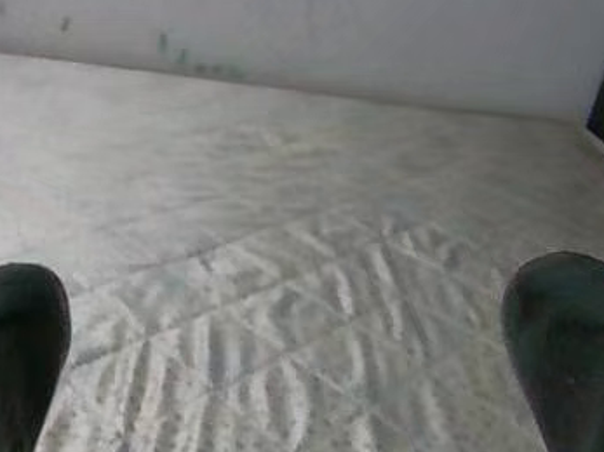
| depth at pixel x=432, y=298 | 80.0 cm |
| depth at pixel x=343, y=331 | 72.0 cm |
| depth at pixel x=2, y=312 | 7.8 cm |
